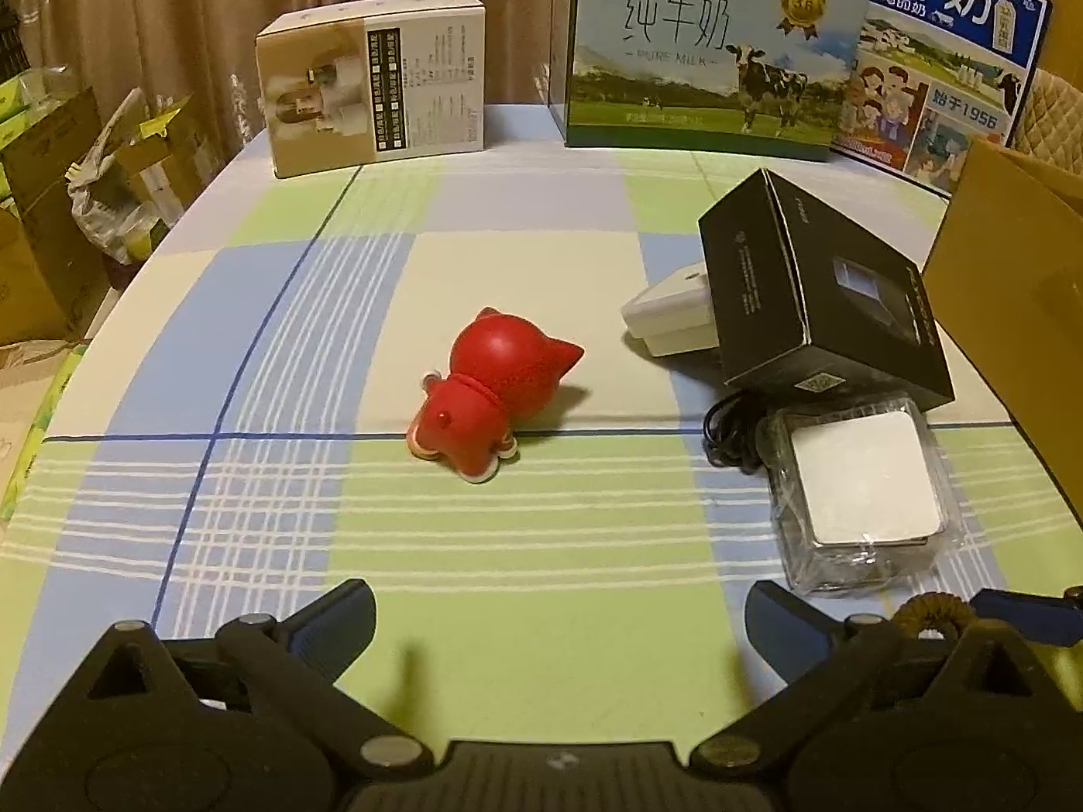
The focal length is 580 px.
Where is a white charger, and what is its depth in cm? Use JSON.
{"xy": [668, 316], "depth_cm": 25.6}
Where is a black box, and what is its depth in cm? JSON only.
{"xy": [823, 301], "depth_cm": 18.7}
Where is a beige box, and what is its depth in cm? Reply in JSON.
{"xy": [375, 84], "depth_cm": 37.0}
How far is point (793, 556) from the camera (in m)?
0.204
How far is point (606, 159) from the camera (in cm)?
44.0
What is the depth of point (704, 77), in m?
0.414
